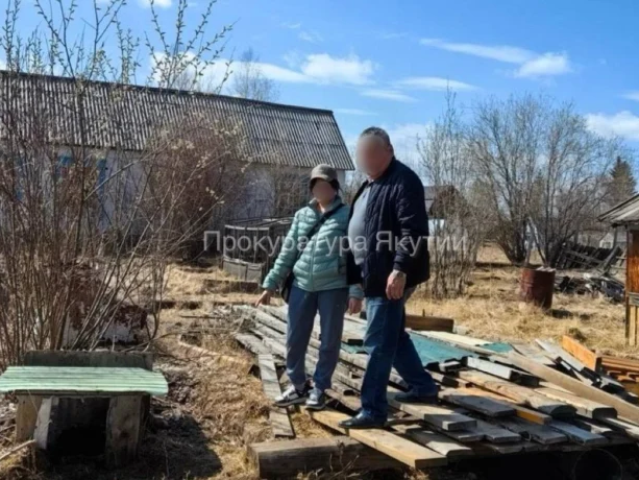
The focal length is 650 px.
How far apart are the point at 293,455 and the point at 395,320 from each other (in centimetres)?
101

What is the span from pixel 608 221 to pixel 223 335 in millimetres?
6557

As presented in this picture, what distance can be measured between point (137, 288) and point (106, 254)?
1.31 ft

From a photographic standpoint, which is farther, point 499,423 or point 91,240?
point 91,240

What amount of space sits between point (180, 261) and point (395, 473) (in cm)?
1249

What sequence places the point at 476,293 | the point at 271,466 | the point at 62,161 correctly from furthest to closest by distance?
the point at 476,293 → the point at 62,161 → the point at 271,466

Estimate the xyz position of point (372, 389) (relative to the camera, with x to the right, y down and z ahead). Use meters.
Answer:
(0.33, 0.94, 4.05)

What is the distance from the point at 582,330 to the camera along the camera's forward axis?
10.8 meters

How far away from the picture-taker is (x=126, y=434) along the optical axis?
394 cm

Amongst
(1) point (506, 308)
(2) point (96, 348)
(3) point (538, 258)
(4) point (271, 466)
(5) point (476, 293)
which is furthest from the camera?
(3) point (538, 258)

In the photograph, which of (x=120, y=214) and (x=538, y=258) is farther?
(x=538, y=258)

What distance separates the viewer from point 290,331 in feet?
15.5

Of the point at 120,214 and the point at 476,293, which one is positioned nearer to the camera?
the point at 120,214

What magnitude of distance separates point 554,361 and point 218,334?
401cm

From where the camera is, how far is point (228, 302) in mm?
11643

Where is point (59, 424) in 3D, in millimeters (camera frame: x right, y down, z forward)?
(-1673, 1187, 4212)

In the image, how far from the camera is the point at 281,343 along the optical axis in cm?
660

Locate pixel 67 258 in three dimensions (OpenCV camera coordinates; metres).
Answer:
(-1.85, 0.13, 4.80)

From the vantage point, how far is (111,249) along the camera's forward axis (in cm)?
531

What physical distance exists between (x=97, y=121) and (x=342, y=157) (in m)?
21.9

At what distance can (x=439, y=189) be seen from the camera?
15234 millimetres

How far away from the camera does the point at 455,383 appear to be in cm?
490

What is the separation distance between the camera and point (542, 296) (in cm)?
1293
